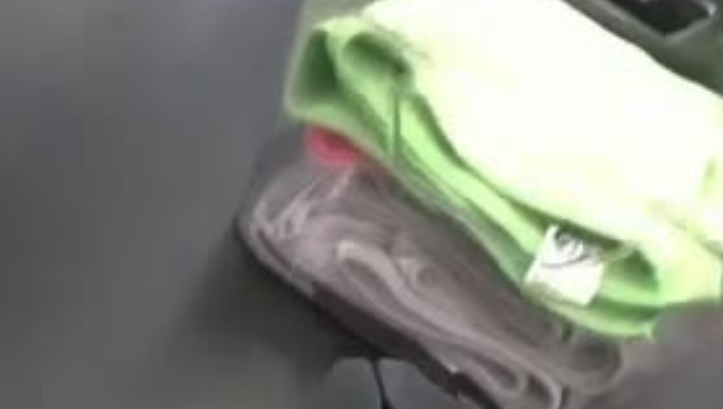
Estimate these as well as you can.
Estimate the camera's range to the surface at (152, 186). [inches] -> I'd estimate 11.9 in.
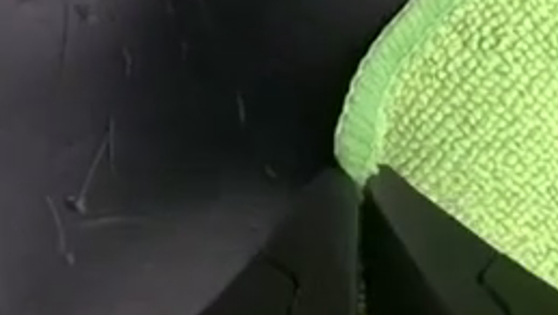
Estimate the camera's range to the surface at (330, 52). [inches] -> I'd estimate 4.3 in.
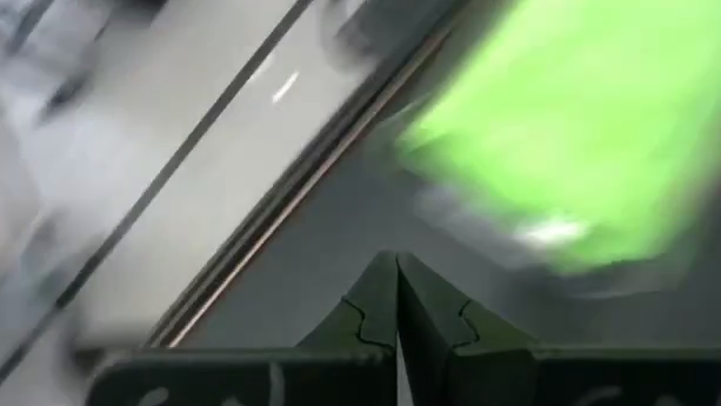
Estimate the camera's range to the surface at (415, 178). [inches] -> I'd estimate 13.9 in.
